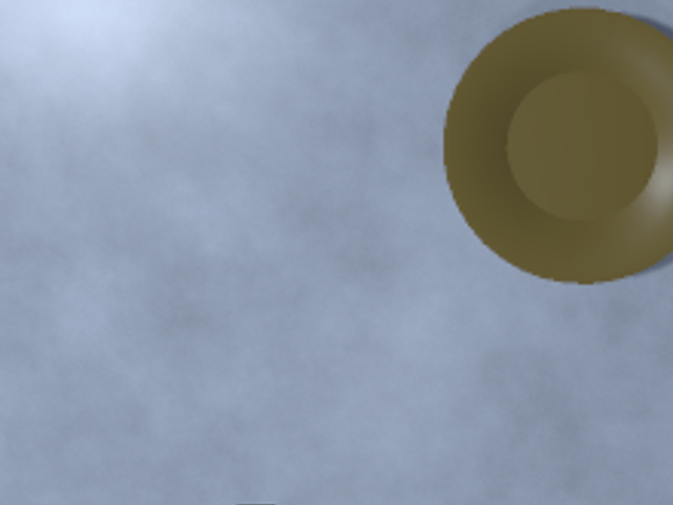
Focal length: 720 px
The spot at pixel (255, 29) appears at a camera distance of forty-one centimetres.
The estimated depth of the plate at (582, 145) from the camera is thirty-six centimetres.
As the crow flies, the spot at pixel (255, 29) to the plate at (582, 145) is eighteen centimetres.
